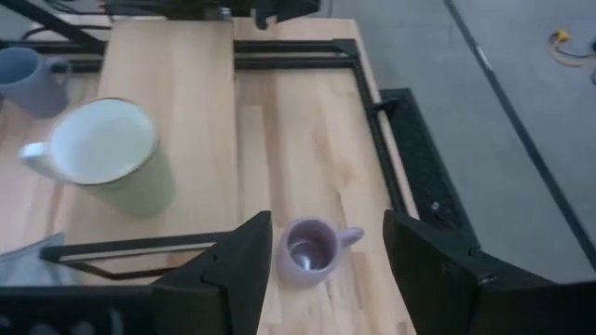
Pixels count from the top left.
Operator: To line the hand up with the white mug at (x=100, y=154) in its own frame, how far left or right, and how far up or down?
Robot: 7.6 inches to the left, 1.1 inches down
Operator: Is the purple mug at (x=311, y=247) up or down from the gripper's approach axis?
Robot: Down
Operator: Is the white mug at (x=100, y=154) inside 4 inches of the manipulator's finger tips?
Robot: No
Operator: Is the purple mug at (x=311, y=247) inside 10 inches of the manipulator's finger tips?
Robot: No
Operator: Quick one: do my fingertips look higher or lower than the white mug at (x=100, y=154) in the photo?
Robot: Lower
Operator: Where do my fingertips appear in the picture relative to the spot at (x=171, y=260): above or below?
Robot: Above
